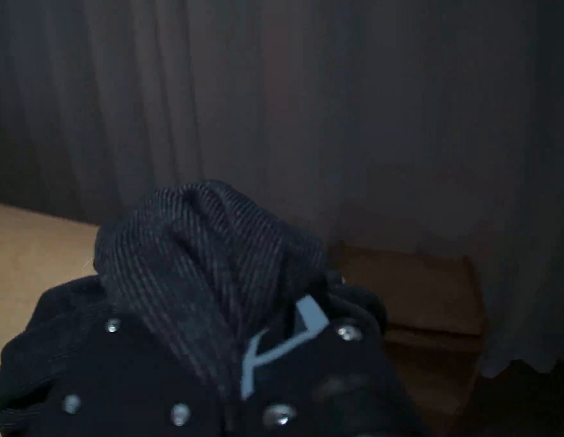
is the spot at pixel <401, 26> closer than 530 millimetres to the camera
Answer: No.
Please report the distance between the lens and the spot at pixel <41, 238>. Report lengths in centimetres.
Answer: It's about 47.2 centimetres away.
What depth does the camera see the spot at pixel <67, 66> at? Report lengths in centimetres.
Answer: 87.1 centimetres, roughly.
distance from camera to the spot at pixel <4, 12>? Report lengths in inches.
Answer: Maybe 32.0 inches.
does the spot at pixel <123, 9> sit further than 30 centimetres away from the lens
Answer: Yes.
